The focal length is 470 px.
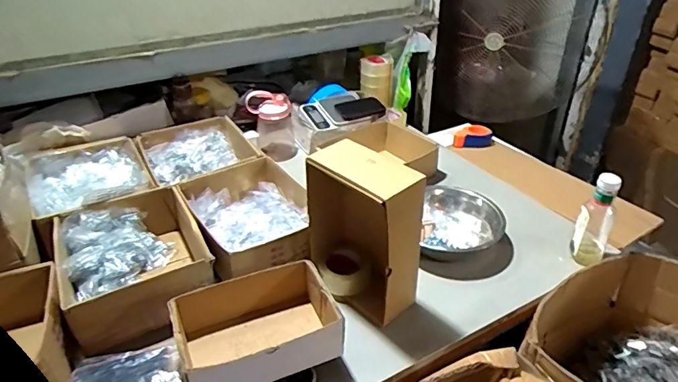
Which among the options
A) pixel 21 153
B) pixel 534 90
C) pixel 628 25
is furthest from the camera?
pixel 534 90

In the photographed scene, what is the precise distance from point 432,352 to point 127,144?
1.06 m

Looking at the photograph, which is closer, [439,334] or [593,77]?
[439,334]

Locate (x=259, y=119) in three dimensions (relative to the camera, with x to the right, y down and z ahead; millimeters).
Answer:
(-252, -226, 1485)

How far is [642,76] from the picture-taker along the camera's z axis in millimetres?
2257

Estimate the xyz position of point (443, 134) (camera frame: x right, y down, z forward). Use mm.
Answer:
(414, -224, 1849)

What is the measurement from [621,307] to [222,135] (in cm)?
120.1

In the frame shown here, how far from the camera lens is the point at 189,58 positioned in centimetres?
148.2

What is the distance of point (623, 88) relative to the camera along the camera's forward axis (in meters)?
2.31

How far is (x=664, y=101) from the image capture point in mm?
2213

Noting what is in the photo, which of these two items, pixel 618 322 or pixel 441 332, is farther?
pixel 618 322

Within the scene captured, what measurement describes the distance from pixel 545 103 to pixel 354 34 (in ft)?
4.63

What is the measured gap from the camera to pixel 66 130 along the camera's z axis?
145.7 cm

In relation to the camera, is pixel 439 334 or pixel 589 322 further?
pixel 589 322

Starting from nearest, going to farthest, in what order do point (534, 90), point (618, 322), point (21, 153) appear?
1. point (618, 322)
2. point (21, 153)
3. point (534, 90)

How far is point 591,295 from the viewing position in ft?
3.41

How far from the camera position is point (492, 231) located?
1.06 metres

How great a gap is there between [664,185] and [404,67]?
1.45 metres

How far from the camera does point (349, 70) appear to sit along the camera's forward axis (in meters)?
1.94

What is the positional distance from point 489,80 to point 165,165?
4.442 ft

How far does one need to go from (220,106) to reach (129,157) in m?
0.44

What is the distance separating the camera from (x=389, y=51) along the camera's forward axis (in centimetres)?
178.1

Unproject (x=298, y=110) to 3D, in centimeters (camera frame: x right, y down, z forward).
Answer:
(-14.1, -27.9, 163.0)
